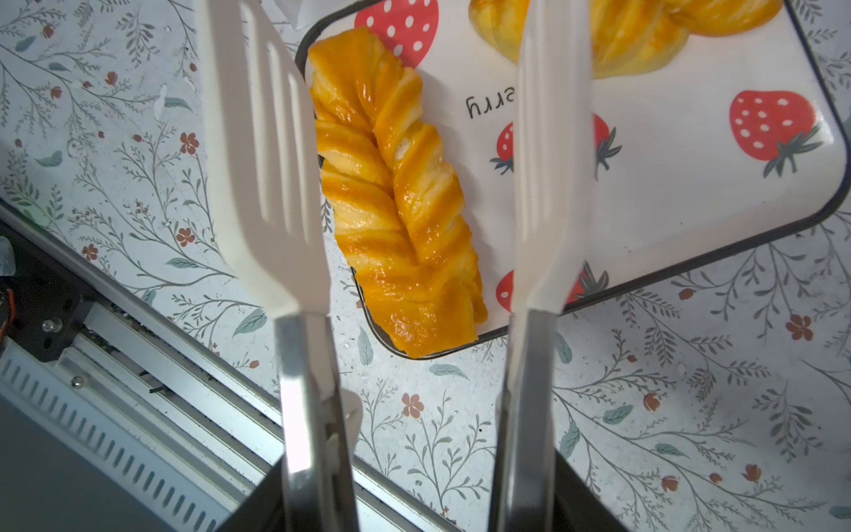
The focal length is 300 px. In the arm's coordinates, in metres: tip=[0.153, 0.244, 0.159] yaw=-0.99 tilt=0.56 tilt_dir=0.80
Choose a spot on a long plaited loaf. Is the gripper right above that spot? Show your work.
Long plaited loaf: at (400, 207)
Where the gripper would land: (440, 352)
Offset right in the image ≈ -0.027 m
Offset up in the image ≈ 0.093 m
Image right, in the arm's axes = (cos(yaw), sin(yaw)) = (cos(-0.99), sin(-0.99)) = (0.549, -0.836)
Image up, in the arm's axes = (-sin(yaw), cos(yaw)) = (0.836, 0.549)
Move = offset right × image right + offset up × image up = -0.027 × (0.549, -0.836) + 0.093 × (0.836, 0.549) = (0.063, 0.074) m
New position = tip + move = (0.153, 0.244) + (0.063, 0.074) = (0.216, 0.318) m
Length of the move = √(0.063² + 0.074²) = 0.097 m
Lined up (within 0.02 m)? 0.097 ≥ 0.02, so no
